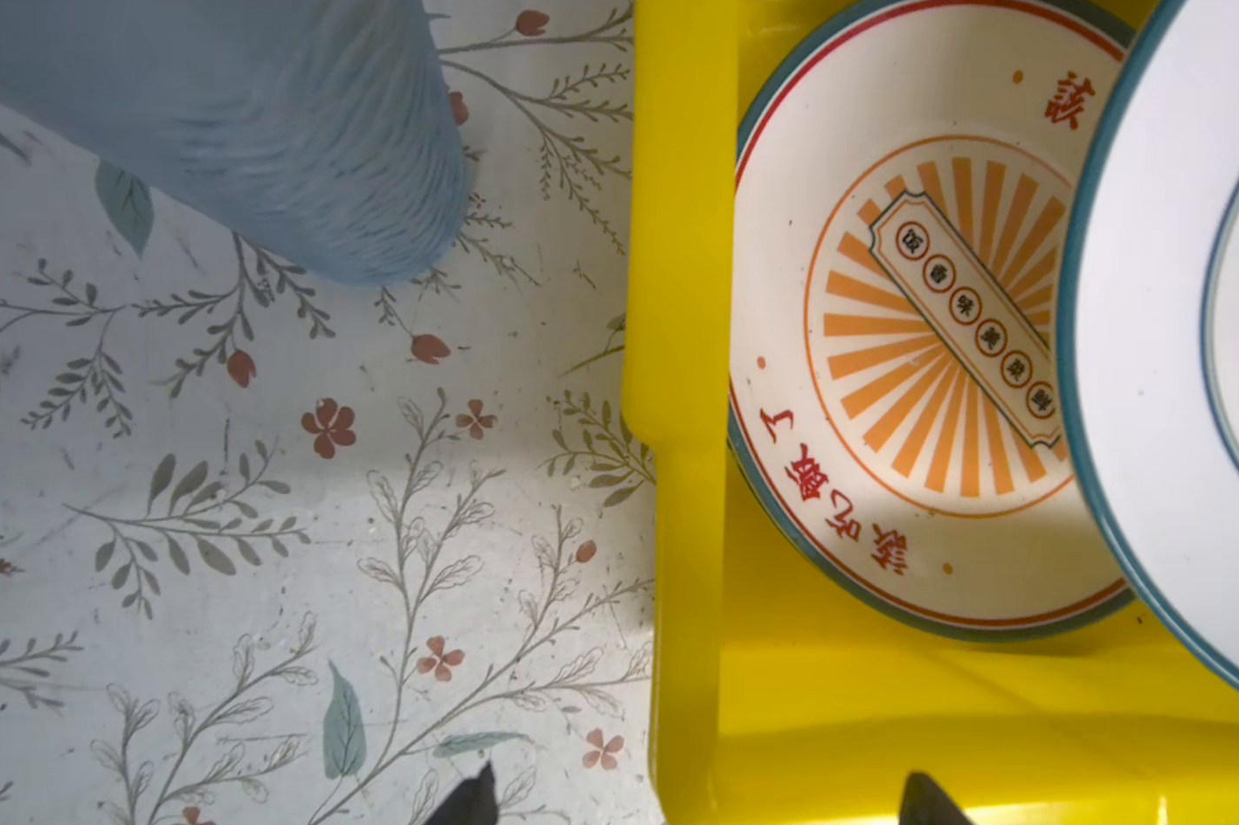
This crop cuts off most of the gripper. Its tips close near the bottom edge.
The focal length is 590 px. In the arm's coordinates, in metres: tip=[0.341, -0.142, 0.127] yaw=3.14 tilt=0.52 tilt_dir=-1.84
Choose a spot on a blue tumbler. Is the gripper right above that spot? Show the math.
Blue tumbler: pixel (238, 71)
Spot straight below the gripper: (672, 767)
Offset right in the picture ≈ -0.067 m
Offset up in the picture ≈ 0.107 m
Picture right, in the arm's axes = (cos(yaw), sin(yaw)) = (cos(3.14), sin(3.14)) = (-1.000, 0.002)
Picture up, in the arm's axes = (-sin(yaw), cos(yaw)) = (-0.002, -1.000)
Move = offset right · picture right + offset up · picture up = -0.067 · (-1.000, 0.002) + 0.107 · (-0.002, -1.000) = (0.067, -0.107) m
Target = tip + move = (0.341, -0.142) + (0.067, -0.107) = (0.408, -0.249) m
Distance to move = √(0.067² + (-0.107)²) = 0.126 m
Lined up (within 0.02 m)? 0.126 ≥ 0.02, so no
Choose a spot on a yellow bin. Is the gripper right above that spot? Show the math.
Yellow bin: pixel (1083, 737)
Spot straight below the gripper: (672, 767)
Offset right in the picture ≈ 0.102 m
Offset up in the picture ≈ -0.007 m, ignoring height (the point only appears above the landing spot because of the viewpoint)
Picture right, in the arm's axes = (cos(yaw), sin(yaw)) = (cos(3.14), sin(3.14)) = (-1.000, 0.002)
Picture up, in the arm's axes = (-sin(yaw), cos(yaw)) = (-0.002, -1.000)
Move = offset right · picture right + offset up · picture up = 0.102 · (-1.000, 0.002) + (-0.007) · (-0.002, -1.000) = (-0.102, 0.007) m
Target = tip + move = (0.341, -0.142) + (-0.102, 0.007) = (0.239, -0.135) m
Distance to move = √((-0.102)² + 0.007²) = 0.102 m
Lined up (within 0.02 m)? 0.102 ≥ 0.02, so no
